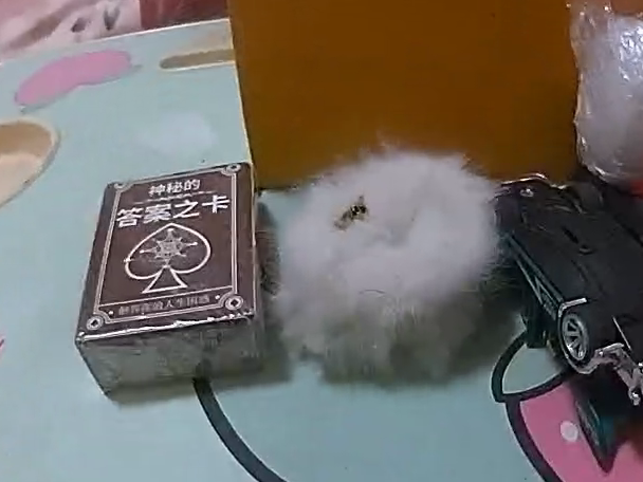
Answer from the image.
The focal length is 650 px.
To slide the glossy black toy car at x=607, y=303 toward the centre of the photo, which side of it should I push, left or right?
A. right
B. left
A.
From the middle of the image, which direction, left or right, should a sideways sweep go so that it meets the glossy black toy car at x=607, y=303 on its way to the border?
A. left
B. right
B.
